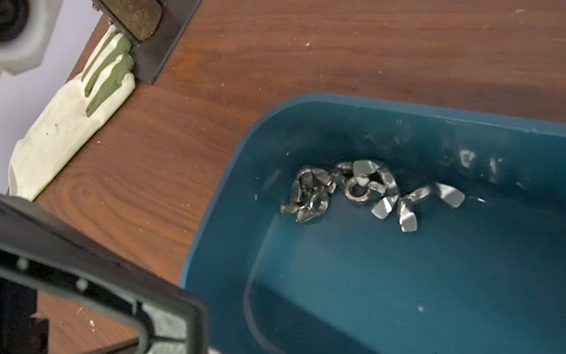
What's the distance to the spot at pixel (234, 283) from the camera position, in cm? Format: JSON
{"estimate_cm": 26.0}
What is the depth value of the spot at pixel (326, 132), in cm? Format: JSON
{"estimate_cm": 25.6}
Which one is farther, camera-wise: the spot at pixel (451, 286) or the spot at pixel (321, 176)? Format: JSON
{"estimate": "spot at pixel (321, 176)"}
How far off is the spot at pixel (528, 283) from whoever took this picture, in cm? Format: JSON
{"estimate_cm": 21.3}
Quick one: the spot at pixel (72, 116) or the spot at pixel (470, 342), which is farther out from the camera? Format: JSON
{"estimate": "spot at pixel (72, 116)"}
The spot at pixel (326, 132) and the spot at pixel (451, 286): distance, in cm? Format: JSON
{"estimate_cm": 11.0}
